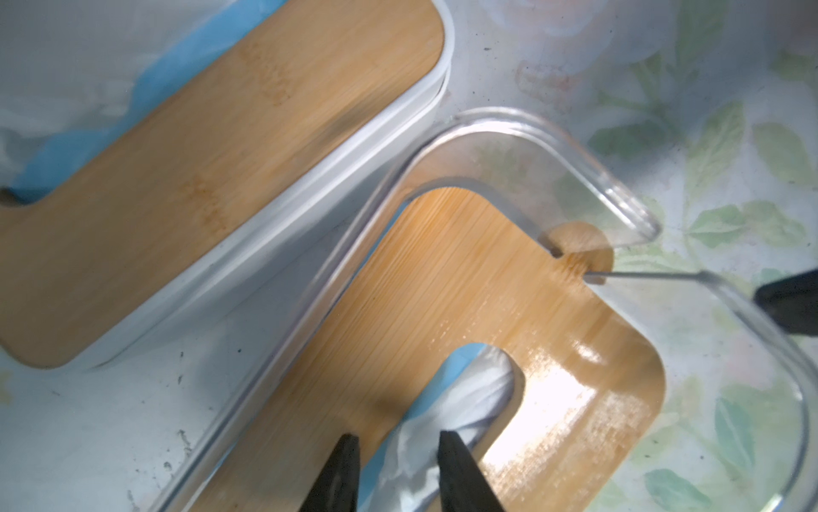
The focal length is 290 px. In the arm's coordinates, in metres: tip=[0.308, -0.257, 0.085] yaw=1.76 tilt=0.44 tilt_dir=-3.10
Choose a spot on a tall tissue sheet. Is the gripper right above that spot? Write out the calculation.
Tall tissue sheet: at (413, 493)
Going straight down, the gripper lands at: (399, 429)
Error right in the picture ≈ 0.004 m
Error up in the picture ≈ -0.021 m
Picture right, in the arm's axes = (cos(yaw), sin(yaw)) = (cos(1.76), sin(1.76)) = (-0.188, 0.982)
Picture up, in the arm's axes = (-sin(yaw), cos(yaw)) = (-0.982, -0.188)
Move = error right * picture right + error up * picture up = 0.004 * (-0.188, 0.982) + (-0.021) * (-0.982, -0.188) = (0.020, 0.008) m
Target = tip + move = (0.308, -0.257) + (0.020, 0.008) = (0.328, -0.249) m
Length of the move = sqrt(0.020^2 + 0.008^2) = 0.022 m
Lined up (within 0.02 m)? 0.022 >= 0.02, so no
